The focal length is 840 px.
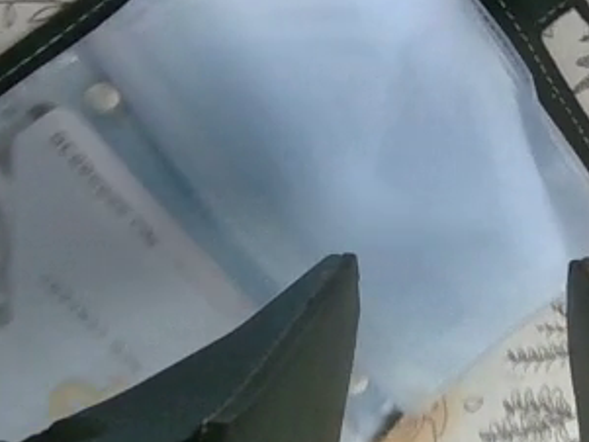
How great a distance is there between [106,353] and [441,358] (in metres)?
0.065

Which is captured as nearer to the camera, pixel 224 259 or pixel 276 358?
pixel 276 358

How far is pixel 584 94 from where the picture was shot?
0.190 metres

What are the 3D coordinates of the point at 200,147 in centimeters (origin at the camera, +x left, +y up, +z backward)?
(1.6, 1.3, -15.6)

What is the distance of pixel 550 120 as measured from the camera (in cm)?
17.4

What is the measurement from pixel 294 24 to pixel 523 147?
0.179ft

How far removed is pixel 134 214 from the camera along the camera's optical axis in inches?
6.07

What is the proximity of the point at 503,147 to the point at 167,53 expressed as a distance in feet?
0.228

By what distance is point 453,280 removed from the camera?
0.573 feet

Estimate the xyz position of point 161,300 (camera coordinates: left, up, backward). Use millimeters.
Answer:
(22, -14, -158)

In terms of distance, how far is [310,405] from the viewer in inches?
4.23

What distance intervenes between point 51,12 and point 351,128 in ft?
0.183

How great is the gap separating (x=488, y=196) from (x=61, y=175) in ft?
0.267

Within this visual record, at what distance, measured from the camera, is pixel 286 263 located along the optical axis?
16.4 centimetres

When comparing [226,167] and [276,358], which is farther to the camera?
[226,167]

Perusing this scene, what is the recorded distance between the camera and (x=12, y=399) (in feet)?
0.501

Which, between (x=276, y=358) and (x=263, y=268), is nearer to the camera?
(x=276, y=358)

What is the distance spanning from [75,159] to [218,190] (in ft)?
0.080

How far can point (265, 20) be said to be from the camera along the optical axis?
155 millimetres

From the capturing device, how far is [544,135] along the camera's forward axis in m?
0.173

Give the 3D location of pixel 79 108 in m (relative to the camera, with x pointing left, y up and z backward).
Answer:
(0.035, 0.019, -0.150)
